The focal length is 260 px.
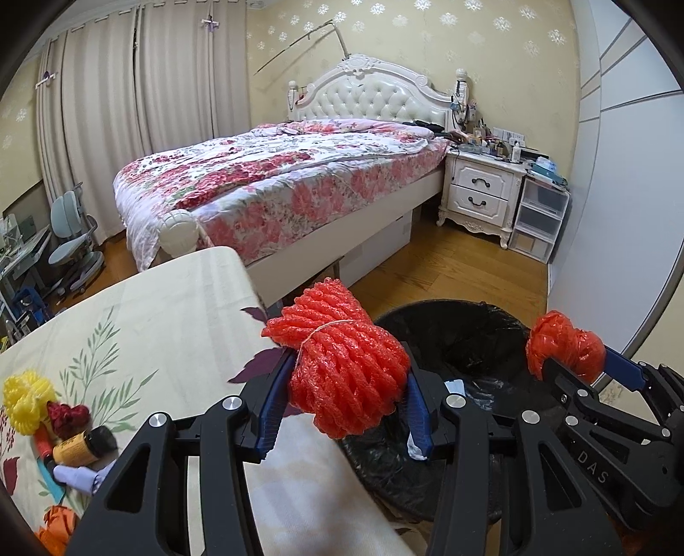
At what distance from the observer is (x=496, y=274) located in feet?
4.357

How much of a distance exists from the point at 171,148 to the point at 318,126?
1.748 metres

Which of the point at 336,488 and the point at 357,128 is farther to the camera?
the point at 357,128

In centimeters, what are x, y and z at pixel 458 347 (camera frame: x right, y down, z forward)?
(16.9, 8.8, 35.3)

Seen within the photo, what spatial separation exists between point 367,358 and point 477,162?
1.718 meters

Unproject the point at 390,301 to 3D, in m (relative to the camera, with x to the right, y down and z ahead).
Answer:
(0.212, 0.064, 1.186)

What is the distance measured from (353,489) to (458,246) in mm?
1671

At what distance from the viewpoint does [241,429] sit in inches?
2.62

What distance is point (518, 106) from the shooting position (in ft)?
4.096

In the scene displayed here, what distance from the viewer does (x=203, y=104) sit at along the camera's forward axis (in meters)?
2.059

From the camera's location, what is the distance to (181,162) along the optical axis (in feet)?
3.670

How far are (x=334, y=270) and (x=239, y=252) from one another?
0.521 metres

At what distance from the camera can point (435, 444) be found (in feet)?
0.199

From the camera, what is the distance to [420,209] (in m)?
1.785

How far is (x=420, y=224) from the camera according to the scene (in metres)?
1.793

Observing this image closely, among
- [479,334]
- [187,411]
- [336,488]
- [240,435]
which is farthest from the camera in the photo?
[479,334]

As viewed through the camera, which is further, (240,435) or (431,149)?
(431,149)
